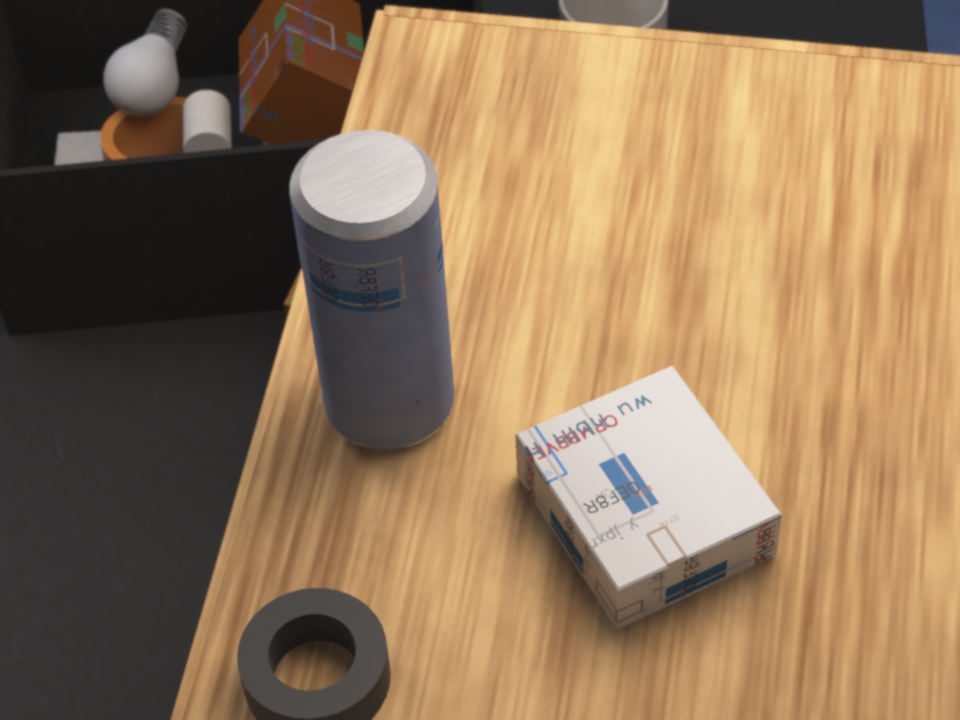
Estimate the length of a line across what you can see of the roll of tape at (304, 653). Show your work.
Physical span ≈ 5.5 cm
Edge pixels: (237, 653), (387, 653)
Span in the image = 387 - 237 = 150 px
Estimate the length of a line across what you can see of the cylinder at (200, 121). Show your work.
Physical span ≈ 3.4 cm
Edge pixels: (183, 121), (230, 121)
Span in the image = 230 - 183 = 47 px
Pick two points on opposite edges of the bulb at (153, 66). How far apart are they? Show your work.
Physical span ≈ 4.7 cm
Edge pixels: (130, 43), (176, 89)
Span in the image = √((176 - 130)² + (89 - 43)²) = 65 px
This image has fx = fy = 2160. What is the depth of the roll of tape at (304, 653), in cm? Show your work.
Depth = focal length · physical span / span in the image = 2160 · 5.5 / 150 = 79.2 cm
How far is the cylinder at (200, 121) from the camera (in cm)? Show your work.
Depth = focal length · physical span / span in the image = 2160 · 3.4 / 47 = 156.3 cm
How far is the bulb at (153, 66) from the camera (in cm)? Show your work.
Depth = focal length · physical span / span in the image = 2160 · 4.7 / 65 = 156.2 cm
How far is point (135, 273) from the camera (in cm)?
157.0
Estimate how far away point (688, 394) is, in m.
0.84
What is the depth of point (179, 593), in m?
1.47
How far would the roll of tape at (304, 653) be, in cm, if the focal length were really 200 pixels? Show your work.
Depth = focal length · physical span / span in the image = 200 · 5.5 / 150 = 7.3 cm
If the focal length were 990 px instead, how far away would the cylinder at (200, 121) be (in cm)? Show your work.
Depth = focal length · physical span / span in the image = 990 · 3.4 / 47 = 71.6 cm
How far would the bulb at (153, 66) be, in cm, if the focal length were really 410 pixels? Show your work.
Depth = focal length · physical span / span in the image = 410 · 4.7 / 65 = 29.6 cm
